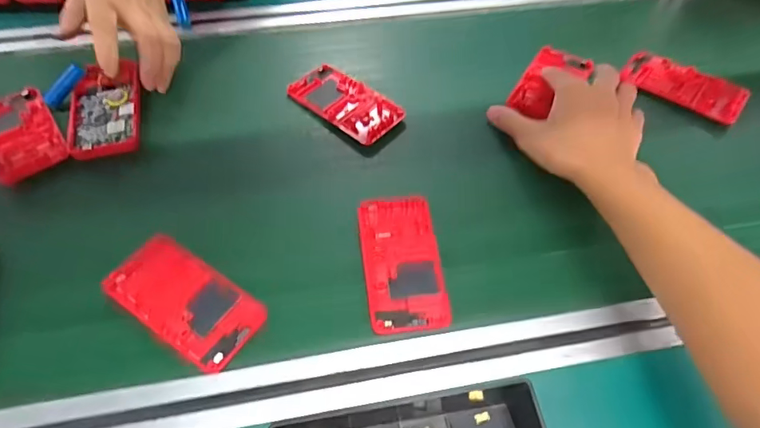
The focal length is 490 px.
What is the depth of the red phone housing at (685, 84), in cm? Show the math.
Edge pixels: (627, 61), (742, 110)
Real size ≈ 13.6 cm
Apparent size = sqrt((742 - 627)^2 + (110 - 61)^2) = 125 px
Distance = focal length * real size / apparent size = 490 * 13.6 / 125 = 53.3 cm
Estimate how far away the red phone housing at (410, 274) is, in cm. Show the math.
Edge pixels: (393, 197), (411, 332)
Real size ≈ 11.3 cm
Apparent size = sqrt((411 - 393)^2 + (332 - 197)^2) = 136 px
Distance = focal length * real size / apparent size = 490 * 11.3 / 136 = 40.7 cm
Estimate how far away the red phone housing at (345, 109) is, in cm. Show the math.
Edge pixels: (302, 76), (388, 132)
Real size ≈ 10.7 cm
Apparent size = sqrt((388 - 302)^2 + (132 - 76)^2) = 103 px
Distance = focal length * real size / apparent size = 490 * 10.7 / 103 = 50.9 cm
